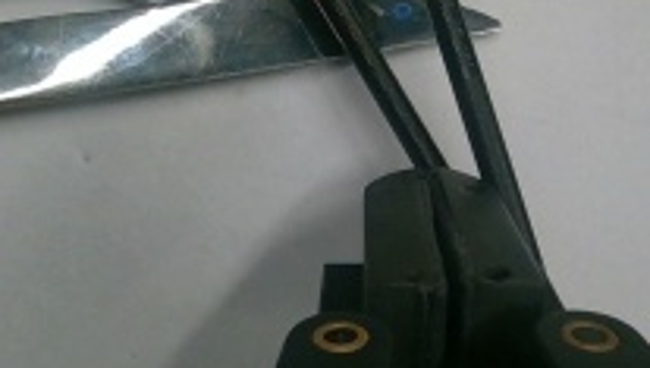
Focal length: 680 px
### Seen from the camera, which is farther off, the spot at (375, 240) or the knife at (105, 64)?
knife at (105, 64)

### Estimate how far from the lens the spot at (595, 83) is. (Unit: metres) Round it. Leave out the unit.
0.13

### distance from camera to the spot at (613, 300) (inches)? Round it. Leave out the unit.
5

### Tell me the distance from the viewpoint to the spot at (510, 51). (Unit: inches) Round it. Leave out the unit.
5

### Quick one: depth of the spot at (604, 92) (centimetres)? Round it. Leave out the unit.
13

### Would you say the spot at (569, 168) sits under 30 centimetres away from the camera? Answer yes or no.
yes

